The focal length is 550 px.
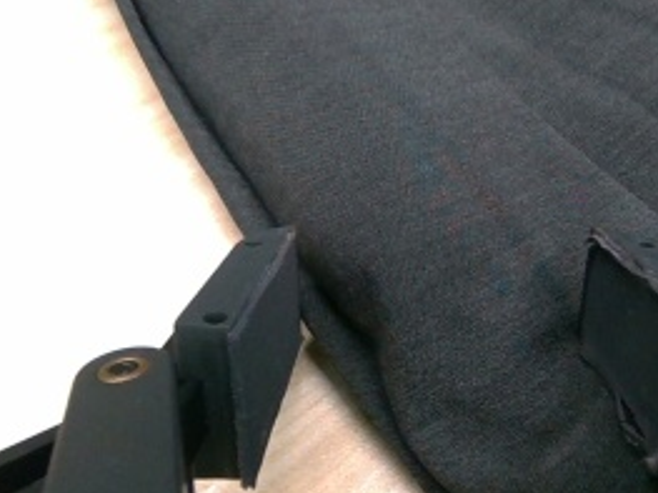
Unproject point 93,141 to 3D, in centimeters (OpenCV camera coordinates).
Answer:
(-6.6, -3.0, 16.2)

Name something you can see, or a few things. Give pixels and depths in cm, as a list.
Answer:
- skirt (569,93): 14.4 cm

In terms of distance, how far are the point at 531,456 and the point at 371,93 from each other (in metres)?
0.09

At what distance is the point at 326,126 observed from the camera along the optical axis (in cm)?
12.9

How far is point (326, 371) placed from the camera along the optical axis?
111 mm

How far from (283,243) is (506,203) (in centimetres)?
4.7

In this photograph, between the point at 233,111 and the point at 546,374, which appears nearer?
the point at 546,374

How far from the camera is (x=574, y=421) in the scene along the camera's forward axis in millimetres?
85

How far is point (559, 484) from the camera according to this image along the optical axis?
0.08 meters

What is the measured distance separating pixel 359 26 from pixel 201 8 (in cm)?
5.0

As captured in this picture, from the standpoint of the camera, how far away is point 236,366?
7.2 centimetres

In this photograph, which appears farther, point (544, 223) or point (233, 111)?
point (233, 111)

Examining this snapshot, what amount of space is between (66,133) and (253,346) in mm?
117

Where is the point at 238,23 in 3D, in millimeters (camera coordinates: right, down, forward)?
(-26, -65, 163)

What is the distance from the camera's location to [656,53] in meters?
0.14

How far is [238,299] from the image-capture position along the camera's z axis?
0.254ft

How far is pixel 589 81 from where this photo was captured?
14.7 centimetres
